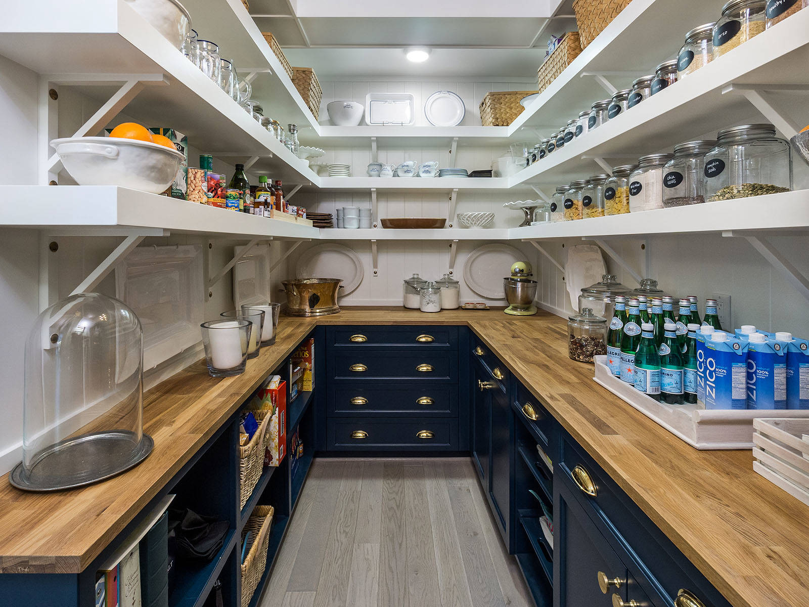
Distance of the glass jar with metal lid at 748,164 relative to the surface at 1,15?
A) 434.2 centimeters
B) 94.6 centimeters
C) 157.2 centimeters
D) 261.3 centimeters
C
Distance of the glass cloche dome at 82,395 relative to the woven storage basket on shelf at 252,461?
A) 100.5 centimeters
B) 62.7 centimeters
B
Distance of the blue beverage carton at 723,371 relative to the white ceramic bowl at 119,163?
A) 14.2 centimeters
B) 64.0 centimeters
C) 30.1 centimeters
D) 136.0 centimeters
D
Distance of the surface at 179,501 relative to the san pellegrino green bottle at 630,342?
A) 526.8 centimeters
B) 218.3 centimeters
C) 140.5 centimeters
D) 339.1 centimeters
C
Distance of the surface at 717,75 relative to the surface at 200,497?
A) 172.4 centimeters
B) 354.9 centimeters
A
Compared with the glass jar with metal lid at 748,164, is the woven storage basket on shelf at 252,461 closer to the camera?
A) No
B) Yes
A
